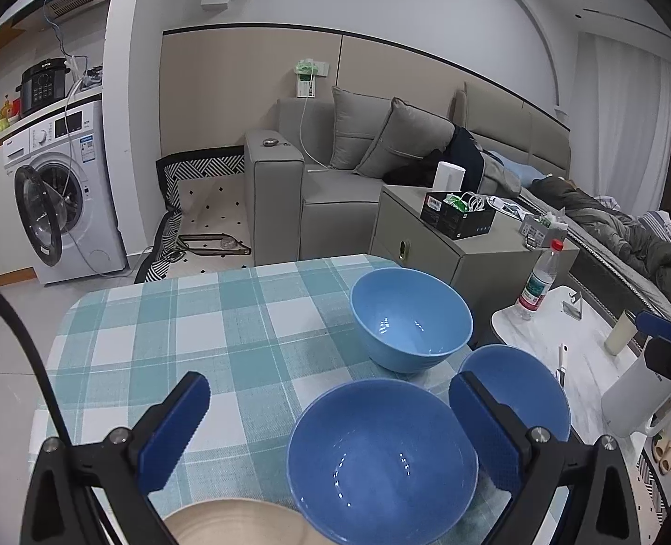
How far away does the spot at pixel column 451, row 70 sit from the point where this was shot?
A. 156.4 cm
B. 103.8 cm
A
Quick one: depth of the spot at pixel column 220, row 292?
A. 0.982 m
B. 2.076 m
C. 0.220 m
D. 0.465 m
D
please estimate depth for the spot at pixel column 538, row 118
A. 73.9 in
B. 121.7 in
A
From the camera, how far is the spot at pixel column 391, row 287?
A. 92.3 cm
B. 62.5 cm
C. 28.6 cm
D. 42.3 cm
D
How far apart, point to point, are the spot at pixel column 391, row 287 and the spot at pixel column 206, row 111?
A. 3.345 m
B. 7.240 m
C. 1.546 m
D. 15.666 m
C
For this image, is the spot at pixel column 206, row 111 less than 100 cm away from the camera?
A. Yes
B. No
B
